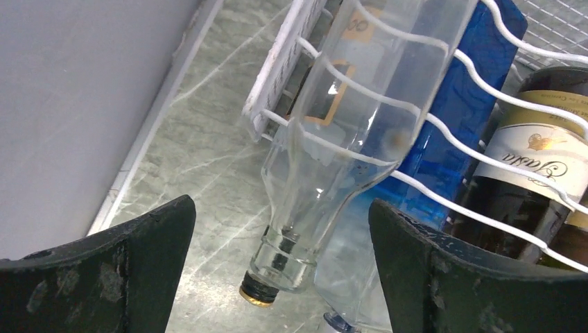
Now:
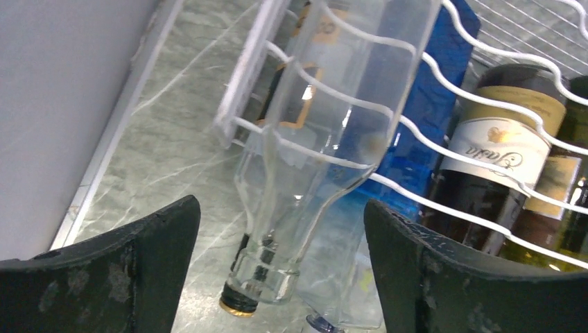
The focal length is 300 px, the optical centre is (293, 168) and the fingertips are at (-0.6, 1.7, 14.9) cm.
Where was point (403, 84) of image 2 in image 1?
[433, 82]
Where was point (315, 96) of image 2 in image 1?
[345, 93]
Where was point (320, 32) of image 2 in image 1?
[352, 29]
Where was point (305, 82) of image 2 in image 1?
[333, 77]
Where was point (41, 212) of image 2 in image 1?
[84, 194]
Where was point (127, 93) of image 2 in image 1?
[167, 86]
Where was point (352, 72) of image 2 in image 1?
[383, 71]
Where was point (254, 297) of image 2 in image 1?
[271, 285]
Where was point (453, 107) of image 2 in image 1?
[491, 111]
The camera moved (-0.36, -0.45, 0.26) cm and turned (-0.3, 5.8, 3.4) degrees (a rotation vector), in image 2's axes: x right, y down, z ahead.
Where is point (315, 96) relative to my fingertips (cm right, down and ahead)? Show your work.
Match in image 1: (345, 93)
Lens distortion: small
Corrected for the turn = (345, 93) rotated by (0.3, -5.8, -3.4) degrees = (310, 90)
Parallax in y = 90 - 96 = -6 px, too small to triangulate
Depth by eye ≈ 17.3 cm
Right of the camera = (x - centre x) * depth / focal length = (315 - 293) * 17.3 / 300 = 1.3 cm
Down from the camera = (y - centre y) * depth / focal length = (96 - 168) * 17.3 / 300 = -4.2 cm
Offset = (right, down, depth) - fingertips = (1.3, -4.2, 17.3) - (-0.6, 1.7, 14.9) = (1.9, -5.9, 2.4) cm
Between the fingers? no
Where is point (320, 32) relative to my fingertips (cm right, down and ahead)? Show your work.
Match in image 1: (352, 29)
Lens distortion: small
Corrected for the turn = (352, 29) rotated by (0.3, -5.8, -3.4) degrees = (313, 27)
Parallax in x = 313 - 320 = -7 px, too small to triangulate
Depth by eye ≈ 17.1 cm
Right of the camera = (x - centre x) * depth / focal length = (320 - 293) * 17.1 / 300 = 1.5 cm
Down from the camera = (y - centre y) * depth / focal length = (32 - 168) * 17.1 / 300 = -7.8 cm
Offset = (right, down, depth) - fingertips = (1.5, -7.8, 17.1) - (-0.6, 1.7, 14.9) = (2.1, -9.5, 2.2) cm
Between the fingers? no
